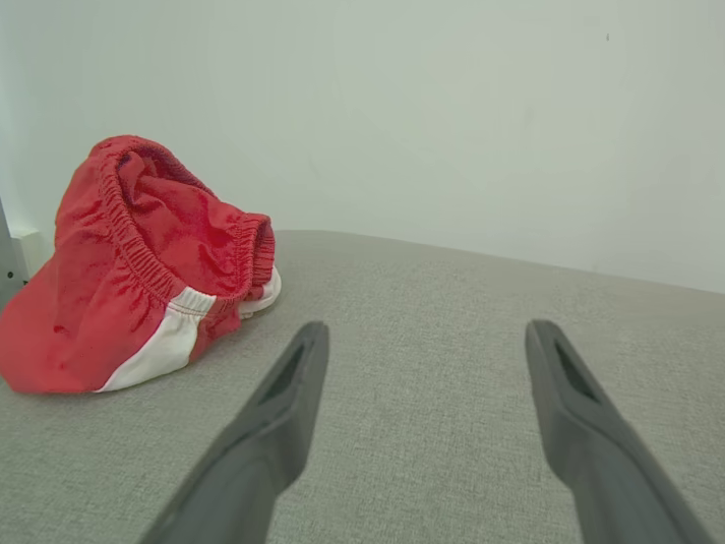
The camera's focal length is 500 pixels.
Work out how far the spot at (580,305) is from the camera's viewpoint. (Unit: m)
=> Roughly 0.389 m from the viewpoint.
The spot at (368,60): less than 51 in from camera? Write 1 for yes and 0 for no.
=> 1
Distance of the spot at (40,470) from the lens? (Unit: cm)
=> Estimated at 26.1 cm.
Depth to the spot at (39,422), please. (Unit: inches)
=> Depth: 11.5 in.
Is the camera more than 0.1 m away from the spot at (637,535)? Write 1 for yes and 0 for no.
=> 0
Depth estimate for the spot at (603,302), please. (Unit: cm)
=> Looks like 39.8 cm.
